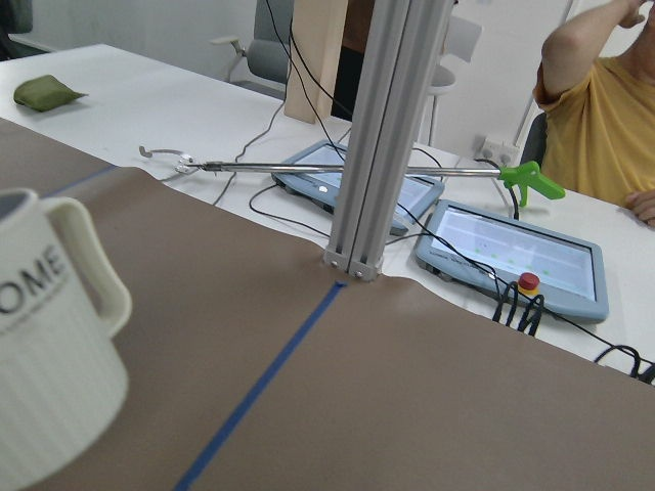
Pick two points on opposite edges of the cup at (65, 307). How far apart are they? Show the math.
Real size: about 11.0 cm
Edge pixels: (65, 197), (65, 464)
Apparent size = 464 - 197 = 267 px
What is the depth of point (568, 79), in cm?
103.7
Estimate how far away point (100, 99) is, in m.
1.150
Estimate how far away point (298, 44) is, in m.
1.139
